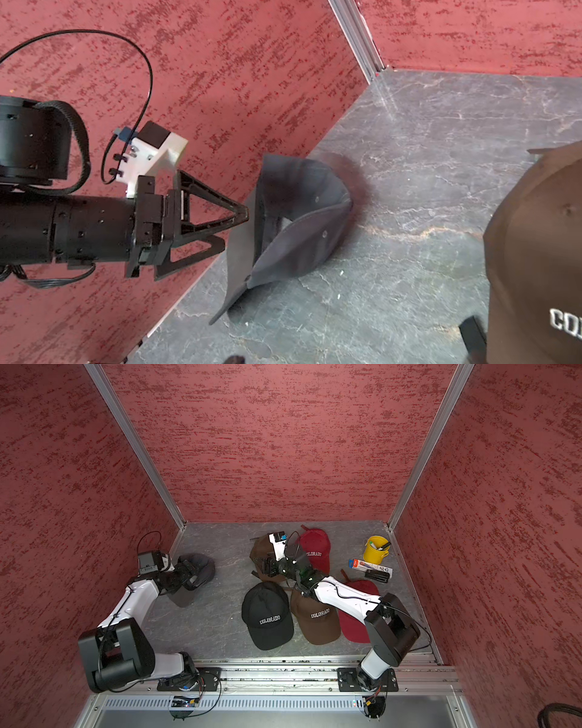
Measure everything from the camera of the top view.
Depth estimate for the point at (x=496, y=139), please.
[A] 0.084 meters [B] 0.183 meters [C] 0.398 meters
[C] 0.398 meters
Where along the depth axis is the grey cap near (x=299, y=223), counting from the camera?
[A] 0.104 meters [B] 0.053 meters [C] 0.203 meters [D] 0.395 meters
[D] 0.395 meters
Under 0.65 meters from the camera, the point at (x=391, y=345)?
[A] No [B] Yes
[B] Yes
